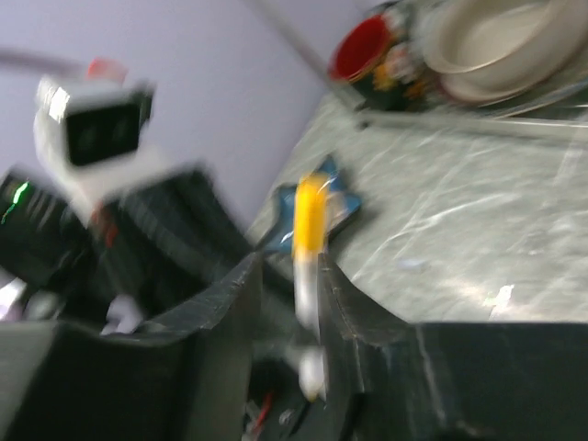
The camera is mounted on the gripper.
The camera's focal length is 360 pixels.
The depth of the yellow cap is 0.14 m.
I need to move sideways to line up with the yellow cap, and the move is 0.01 m right.
